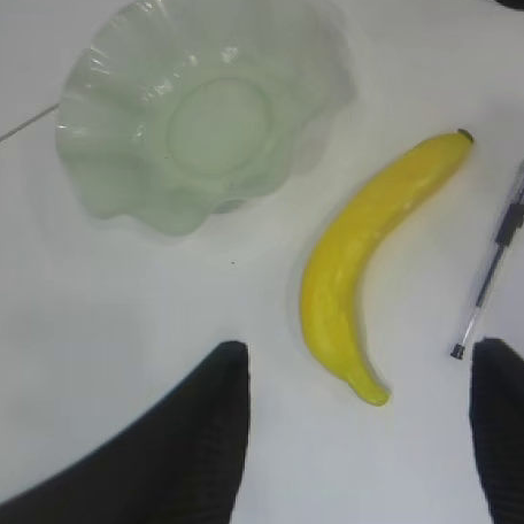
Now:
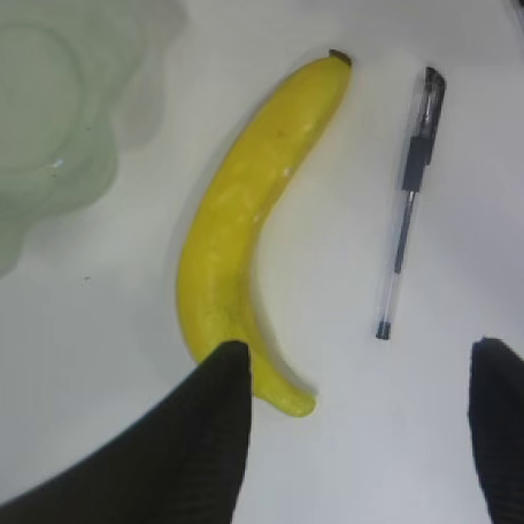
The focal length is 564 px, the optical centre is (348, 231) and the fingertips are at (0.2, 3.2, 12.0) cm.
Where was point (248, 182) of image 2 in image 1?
[378, 206]
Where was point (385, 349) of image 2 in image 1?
[456, 368]
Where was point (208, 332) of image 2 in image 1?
[318, 313]
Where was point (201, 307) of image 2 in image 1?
[318, 292]
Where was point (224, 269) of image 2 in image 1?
[345, 267]
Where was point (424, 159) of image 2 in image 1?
[517, 222]
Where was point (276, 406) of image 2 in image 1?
[356, 391]
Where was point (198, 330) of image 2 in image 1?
[311, 310]
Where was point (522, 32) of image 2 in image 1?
out of view
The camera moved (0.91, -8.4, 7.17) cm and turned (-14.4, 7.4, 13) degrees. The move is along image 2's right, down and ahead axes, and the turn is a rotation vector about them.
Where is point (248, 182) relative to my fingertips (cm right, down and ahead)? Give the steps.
Match in image 1: (378, 206)
Lens distortion: small
With the camera's turn undone = (378, 206) rotated by (14.4, -7.4, -13) degrees = (282, 62)
Shift in y = 62 - 182 = -120 px
Pixels from centre = 62 - 231 = -169 px
Depth = (focal length × move down - pixels from centre × move ahead) / shift = (564 × (-8.4) - (-169) × 7.17) / (-120) = (-4737.6 - (-1211.73)) / (-120) = -3525.87 / (-120) = 29.4 cm
Right of the camera = (x - centre x) × depth / focal length = (248 - 348) × 29.4 / 564 = -5.2 cm
Down from the camera = (y - centre y) × depth / focal length = (182 - 231) × 29.4 / 564 = -2.6 cm
Offset = (right, down, depth) - fingertips = (-5.2, -2.6, 29.4) - (0.2, 3.2, 12.0) = (-5.4, -5.8, 17.4) cm
Is that point where the fingertips would close? no
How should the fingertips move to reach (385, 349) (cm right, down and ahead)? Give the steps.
Match in image 1: (456, 368)
Lens distortion: small
With the camera's turn undone = (456, 368) rotated by (14.4, -7.4, -13) degrees = (392, 205)
Shift in y = 205 - 349 = -144 px
Pixels from centre = 205 - 231 = -26 px
Depth = (focal length × move down - pixels from centre × move ahead) / shift = (564 × (-8.4) - (-26) × 7.17) / (-144) = (-4737.6 - (-186.42)) / (-144) = -4551.18 / (-144) = 31.6 cm
Right of the camera = (x - centre x) × depth / focal length = (385 - 348) × 31.6 / 564 = 2.1 cm
Down from the camera = (y - centre y) × depth / focal length = (349 - 231) × 31.6 / 564 = 6.6 cm
Offset = (right, down, depth) - fingertips = (2.1, 6.6, 31.6) - (0.2, 3.2, 12.0) = (1.9, 3.4, 19.6) cm
Is that point where the fingertips would close? no
